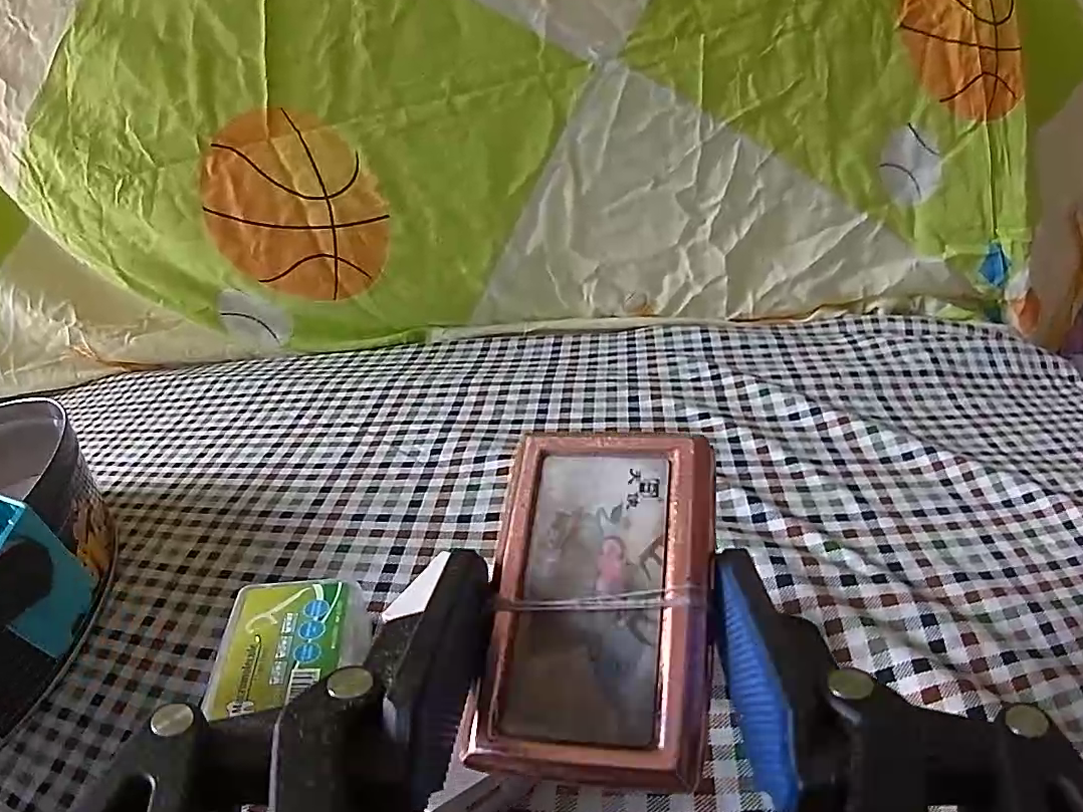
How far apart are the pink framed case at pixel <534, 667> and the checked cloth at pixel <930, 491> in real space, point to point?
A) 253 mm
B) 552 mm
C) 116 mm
A
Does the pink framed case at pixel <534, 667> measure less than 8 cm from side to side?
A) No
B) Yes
B
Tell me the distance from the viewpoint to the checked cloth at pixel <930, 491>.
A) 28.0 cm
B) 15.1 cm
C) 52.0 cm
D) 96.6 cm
A
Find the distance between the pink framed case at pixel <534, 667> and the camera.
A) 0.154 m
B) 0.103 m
B
